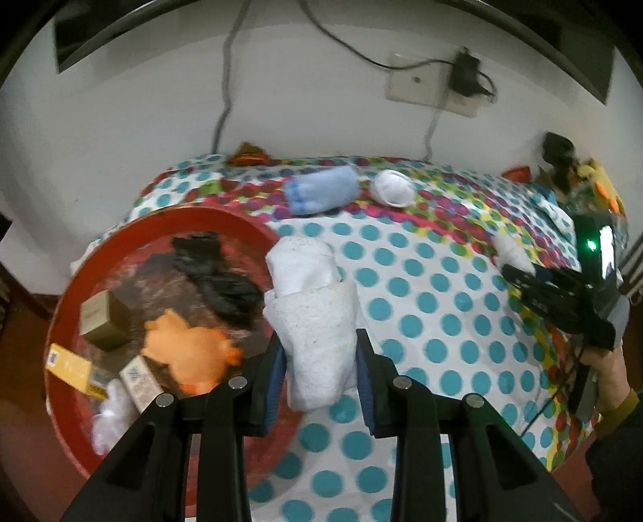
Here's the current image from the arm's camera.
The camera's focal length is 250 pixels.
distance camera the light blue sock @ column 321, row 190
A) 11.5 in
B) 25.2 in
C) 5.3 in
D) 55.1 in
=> A) 11.5 in
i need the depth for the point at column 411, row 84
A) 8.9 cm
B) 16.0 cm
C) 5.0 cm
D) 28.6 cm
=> D) 28.6 cm
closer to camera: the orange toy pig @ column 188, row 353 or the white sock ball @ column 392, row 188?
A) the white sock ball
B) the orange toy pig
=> B) the orange toy pig
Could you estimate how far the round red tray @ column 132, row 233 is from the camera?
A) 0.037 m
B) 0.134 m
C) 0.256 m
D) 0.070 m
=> C) 0.256 m
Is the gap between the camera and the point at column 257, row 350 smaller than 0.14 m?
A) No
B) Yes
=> A) No
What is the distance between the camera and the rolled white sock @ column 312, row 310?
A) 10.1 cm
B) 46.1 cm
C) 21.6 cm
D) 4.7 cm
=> A) 10.1 cm
